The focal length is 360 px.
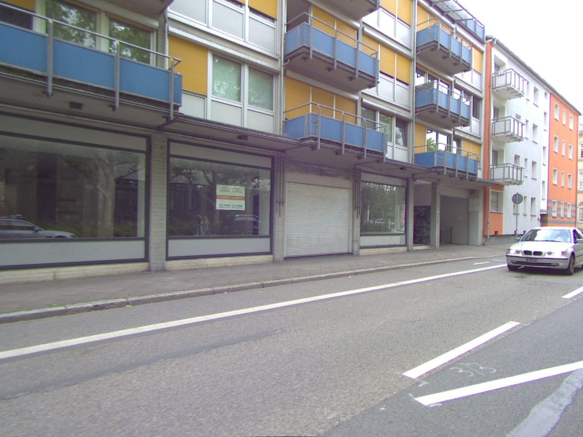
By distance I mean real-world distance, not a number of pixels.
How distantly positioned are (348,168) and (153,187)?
25.6ft

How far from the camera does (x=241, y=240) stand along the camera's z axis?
11057 millimetres

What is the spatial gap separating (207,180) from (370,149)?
7.08 metres

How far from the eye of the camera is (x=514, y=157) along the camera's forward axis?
86.7ft

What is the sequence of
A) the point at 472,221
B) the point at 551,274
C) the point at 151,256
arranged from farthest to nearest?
1. the point at 472,221
2. the point at 551,274
3. the point at 151,256

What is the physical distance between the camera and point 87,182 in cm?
1496

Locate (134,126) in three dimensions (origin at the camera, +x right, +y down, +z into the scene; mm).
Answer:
(-3873, -2167, 8818)

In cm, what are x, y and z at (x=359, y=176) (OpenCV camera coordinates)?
(278, -167, 1473)

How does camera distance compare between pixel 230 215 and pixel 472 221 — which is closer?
pixel 230 215

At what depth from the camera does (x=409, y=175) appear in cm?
1710

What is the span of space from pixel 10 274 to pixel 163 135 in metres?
4.48

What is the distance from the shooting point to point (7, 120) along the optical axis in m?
7.27

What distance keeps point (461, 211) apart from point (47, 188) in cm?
2433

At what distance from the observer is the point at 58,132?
25.7 feet

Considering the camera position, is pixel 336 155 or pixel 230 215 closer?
pixel 336 155

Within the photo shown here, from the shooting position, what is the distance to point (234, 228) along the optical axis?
545 inches

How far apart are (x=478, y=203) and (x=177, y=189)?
17.8 meters

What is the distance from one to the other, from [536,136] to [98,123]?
33882mm

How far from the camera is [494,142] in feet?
77.1

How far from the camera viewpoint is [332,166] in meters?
13.8

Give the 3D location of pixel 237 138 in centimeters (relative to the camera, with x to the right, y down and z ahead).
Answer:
(-159, -227, 1055)

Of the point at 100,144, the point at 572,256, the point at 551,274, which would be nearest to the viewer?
the point at 100,144

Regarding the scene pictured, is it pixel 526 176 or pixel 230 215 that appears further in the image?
pixel 526 176
